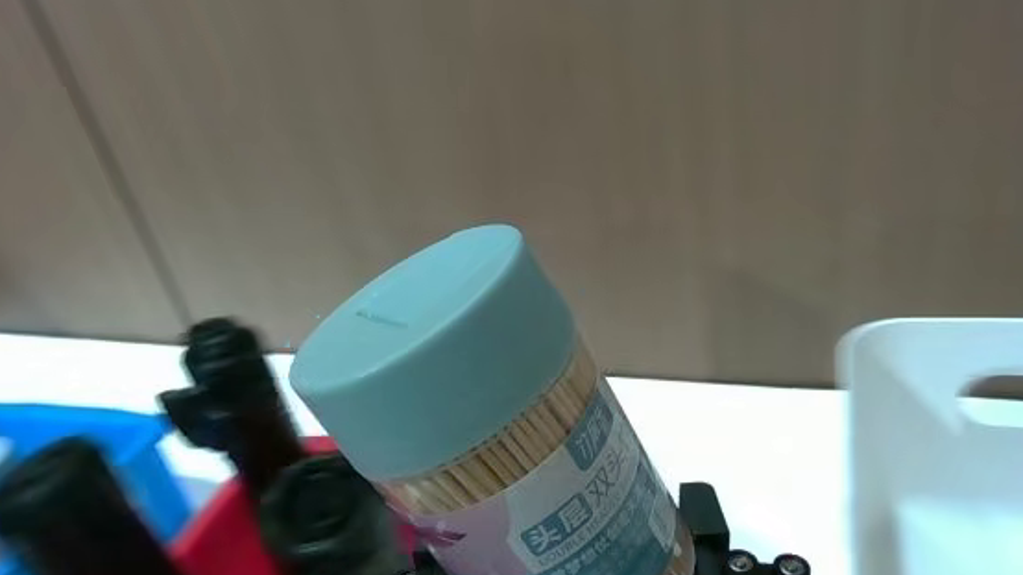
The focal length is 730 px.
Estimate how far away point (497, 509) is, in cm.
11.4
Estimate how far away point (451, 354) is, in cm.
10.5
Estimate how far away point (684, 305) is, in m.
0.48
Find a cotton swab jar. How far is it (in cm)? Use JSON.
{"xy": [451, 379], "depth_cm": 10.5}
